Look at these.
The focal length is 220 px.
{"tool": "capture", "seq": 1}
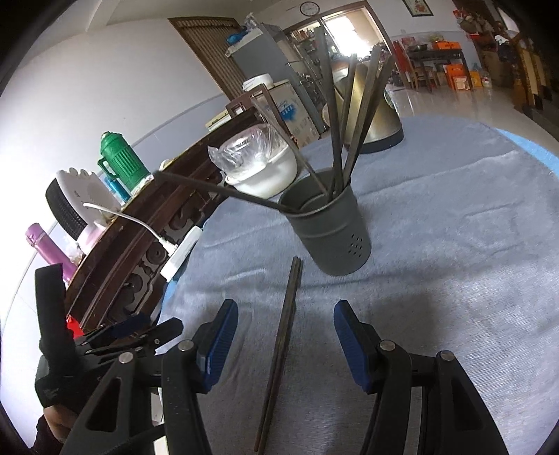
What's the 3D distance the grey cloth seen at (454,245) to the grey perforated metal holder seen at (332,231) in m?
0.147m.
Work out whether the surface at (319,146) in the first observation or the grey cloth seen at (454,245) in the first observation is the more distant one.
The surface at (319,146) in the first observation.
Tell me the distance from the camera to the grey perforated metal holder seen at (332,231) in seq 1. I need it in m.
0.200m.
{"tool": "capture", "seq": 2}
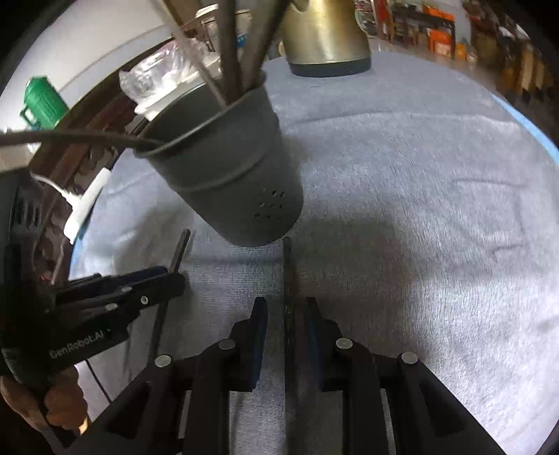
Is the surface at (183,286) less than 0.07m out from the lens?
Nope.
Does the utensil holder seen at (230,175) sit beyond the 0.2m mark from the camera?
Nope.
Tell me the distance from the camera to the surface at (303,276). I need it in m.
0.137m.
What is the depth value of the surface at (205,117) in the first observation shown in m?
1.766m.
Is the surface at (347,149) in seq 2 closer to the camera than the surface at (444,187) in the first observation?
Yep.
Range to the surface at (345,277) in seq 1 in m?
0.240m.
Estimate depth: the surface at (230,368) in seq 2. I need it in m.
0.068m.
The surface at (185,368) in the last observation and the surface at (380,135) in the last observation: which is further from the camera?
The surface at (380,135) in the last observation.
